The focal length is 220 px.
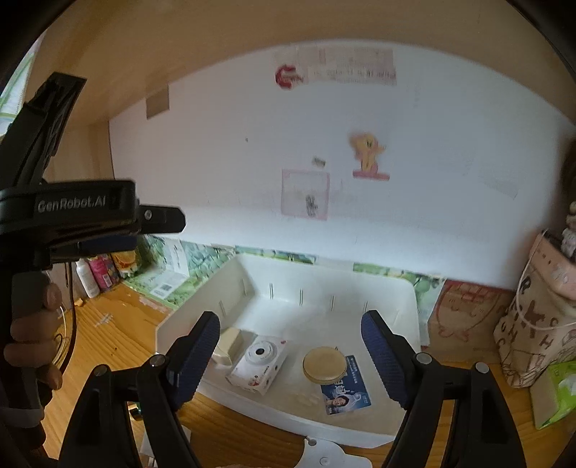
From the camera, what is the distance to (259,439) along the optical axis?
0.627 ft

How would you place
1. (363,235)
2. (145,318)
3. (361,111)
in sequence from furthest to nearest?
1. (145,318)
2. (363,235)
3. (361,111)

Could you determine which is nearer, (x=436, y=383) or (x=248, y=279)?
(x=436, y=383)

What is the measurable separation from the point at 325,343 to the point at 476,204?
30.9 cm

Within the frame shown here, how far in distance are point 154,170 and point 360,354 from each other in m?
0.53

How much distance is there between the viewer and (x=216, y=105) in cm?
28.8

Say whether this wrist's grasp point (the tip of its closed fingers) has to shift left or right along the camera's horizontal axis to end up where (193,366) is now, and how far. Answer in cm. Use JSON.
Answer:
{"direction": "left", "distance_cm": 4.2}

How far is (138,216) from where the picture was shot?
100 millimetres

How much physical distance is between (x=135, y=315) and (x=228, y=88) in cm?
46.1

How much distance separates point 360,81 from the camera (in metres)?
0.21

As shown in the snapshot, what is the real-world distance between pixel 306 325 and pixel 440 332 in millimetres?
242

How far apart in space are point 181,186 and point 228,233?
13.9cm

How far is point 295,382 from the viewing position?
0.867 ft

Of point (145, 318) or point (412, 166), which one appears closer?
point (412, 166)

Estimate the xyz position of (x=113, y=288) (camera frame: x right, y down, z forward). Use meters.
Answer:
(-0.471, 0.089, 0.445)

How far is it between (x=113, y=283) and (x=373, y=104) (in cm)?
67.7

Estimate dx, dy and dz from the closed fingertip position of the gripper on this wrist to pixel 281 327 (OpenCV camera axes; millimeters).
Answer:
(-18, 85, 227)

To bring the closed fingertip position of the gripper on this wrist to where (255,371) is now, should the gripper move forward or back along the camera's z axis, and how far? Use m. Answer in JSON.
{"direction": "forward", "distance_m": 0.126}

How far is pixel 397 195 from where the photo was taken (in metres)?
0.27

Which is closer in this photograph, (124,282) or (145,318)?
(145,318)

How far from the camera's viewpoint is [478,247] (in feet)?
0.81

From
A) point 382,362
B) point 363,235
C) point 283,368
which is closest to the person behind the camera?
point 382,362

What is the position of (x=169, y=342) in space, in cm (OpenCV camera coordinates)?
(-16.6, 11.9, 25.1)

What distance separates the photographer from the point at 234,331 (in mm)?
317

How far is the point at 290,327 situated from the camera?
1.165 ft

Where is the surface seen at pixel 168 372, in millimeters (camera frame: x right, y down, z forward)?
(-46, 44, 65)

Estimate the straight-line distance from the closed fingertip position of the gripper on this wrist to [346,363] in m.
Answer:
0.16
